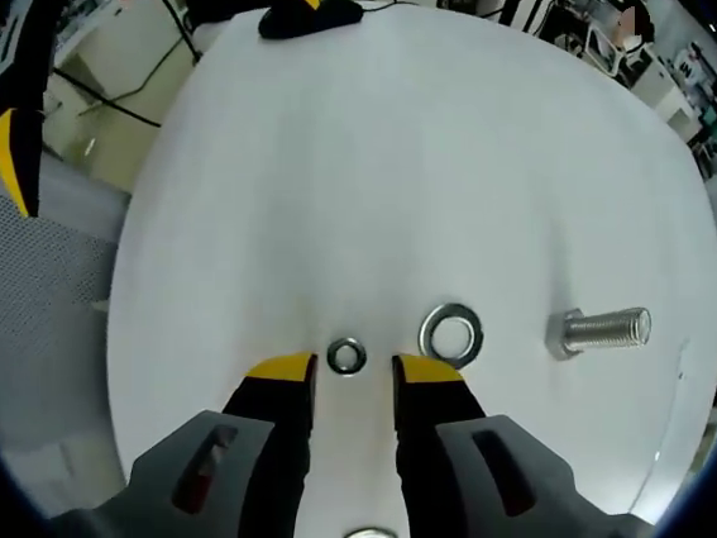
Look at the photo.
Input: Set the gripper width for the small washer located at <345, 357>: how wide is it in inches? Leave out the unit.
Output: 0.7
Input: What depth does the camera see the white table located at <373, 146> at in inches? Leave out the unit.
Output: 6.2
